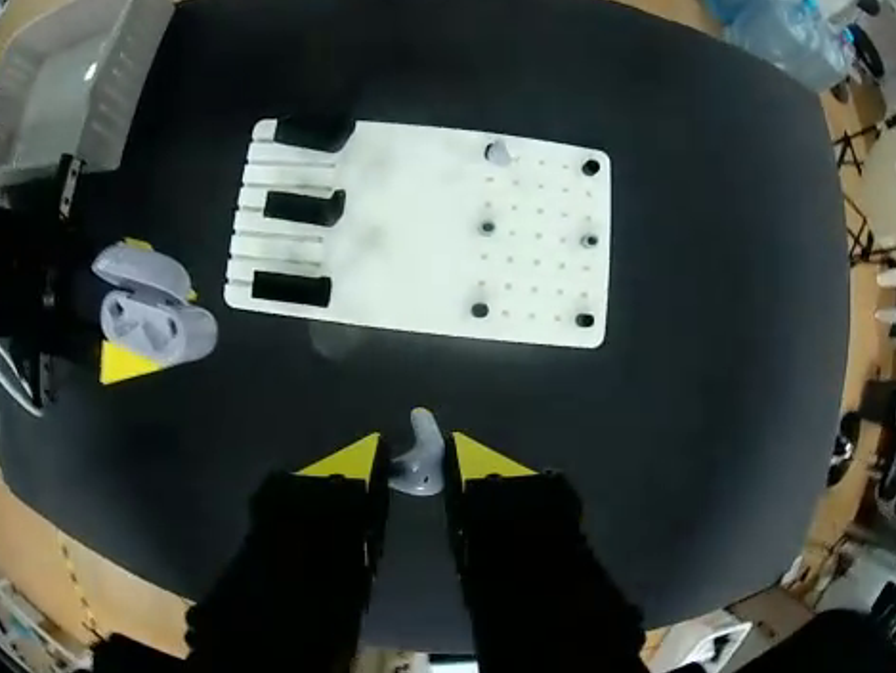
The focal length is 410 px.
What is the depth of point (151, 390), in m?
0.30
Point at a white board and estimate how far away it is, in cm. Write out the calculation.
Position in the image: (459, 243)
Opposite edges: (413, 332), (434, 128)
Size in pixels = √((434 - 413)² + (332 - 128)²) = 205 px
Physical size ≈ 15.7 cm
Depth = focal length × physical size / size in pixels = 410 × 15.7 / 205 = 31.4 cm
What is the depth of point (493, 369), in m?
0.29
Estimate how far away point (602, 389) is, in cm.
29.3
